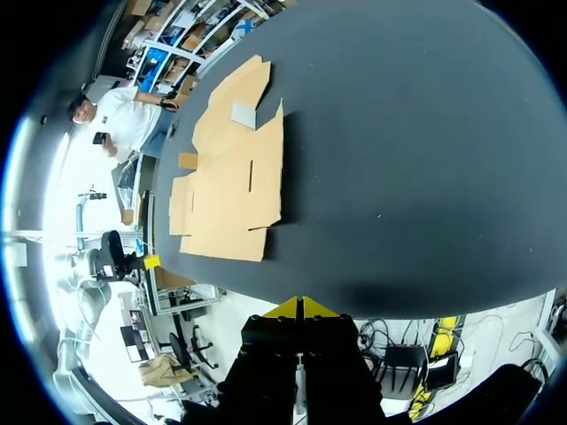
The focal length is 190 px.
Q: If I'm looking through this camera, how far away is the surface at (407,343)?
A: Around 61.3 cm.
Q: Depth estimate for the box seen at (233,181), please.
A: About 25.2 cm.
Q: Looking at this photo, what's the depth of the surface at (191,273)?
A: Roughly 34.3 cm from the viewpoint.
